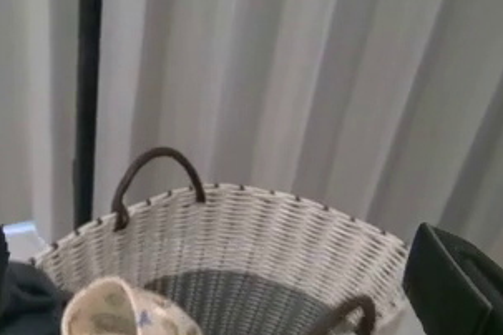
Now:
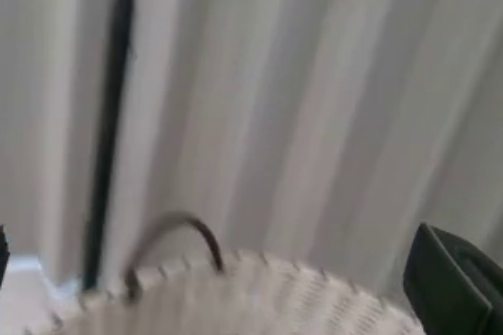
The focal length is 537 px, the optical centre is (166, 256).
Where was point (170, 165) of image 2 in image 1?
[150, 118]
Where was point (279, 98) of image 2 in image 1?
[250, 44]
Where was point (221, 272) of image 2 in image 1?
[202, 199]
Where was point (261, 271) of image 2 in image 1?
[239, 196]
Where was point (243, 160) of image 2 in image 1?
[220, 107]
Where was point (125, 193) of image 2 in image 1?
[110, 149]
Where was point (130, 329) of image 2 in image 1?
[121, 253]
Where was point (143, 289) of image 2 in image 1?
[130, 215]
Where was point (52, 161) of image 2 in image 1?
[37, 124]
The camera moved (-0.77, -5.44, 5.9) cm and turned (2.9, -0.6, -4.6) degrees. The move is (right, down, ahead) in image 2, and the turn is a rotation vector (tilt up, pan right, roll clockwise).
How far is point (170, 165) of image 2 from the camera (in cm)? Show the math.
In image 1: (150, 118)
Lens distortion: small
Without the rotation = (150, 118) rotated by (-2.9, 0.6, 4.6) degrees = (166, 146)
Parallax in y = 146 - 165 = -19 px
Pixels from centre = 146 - 256 = -110 px
Depth = (focal length · move down - pixels from centre · move ahead) / parallax = (537 · (-5.44) - (-110) · 5.9) / (-19) = (-2921.28 - (-649)) / (-19) = -2272.28 / (-19) = 119.6 cm
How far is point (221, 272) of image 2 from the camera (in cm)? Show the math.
In image 1: (202, 199)
Lens distortion: small
Without the rotation = (202, 199) rotated by (-2.9, 0.6, 4.6) degrees = (211, 230)
Parallax in y = 230 - 272 = -42 px
Pixels from centre = 230 - 256 = -26 px
Depth = (focal length · move down - pixels from centre · move ahead) / parallax = (537 · (-5.44) - (-26) · 5.9) / (-42) = (-2921.28 - (-153.4)) / (-42) = -2767.88 / (-42) = 65.9 cm
